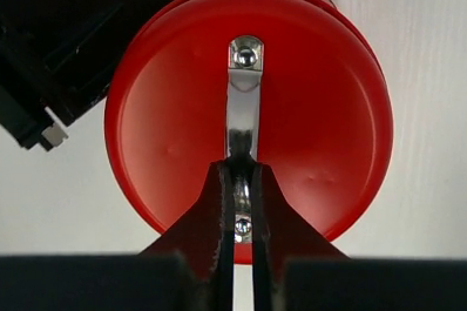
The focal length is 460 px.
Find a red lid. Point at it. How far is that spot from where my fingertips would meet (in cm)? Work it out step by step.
Where the fingertips would meet: at (244, 175), depth ≈ 14.9 cm
Red lid: at (324, 124), depth ≈ 16.1 cm
Ahead = object depth − fingertip depth = 16.1 − 14.9 = 1.2 cm
Right of the fingertips ≈ 2.8 cm
Down from the fingertips ≈ -1.6 cm
Total distance = √(ahead² + right² + down²) = √(1.2² + 2.8² + (-1.6)²) = 3.4 cm
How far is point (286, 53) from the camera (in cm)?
15.3
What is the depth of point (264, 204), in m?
0.10
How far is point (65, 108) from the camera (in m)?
0.19
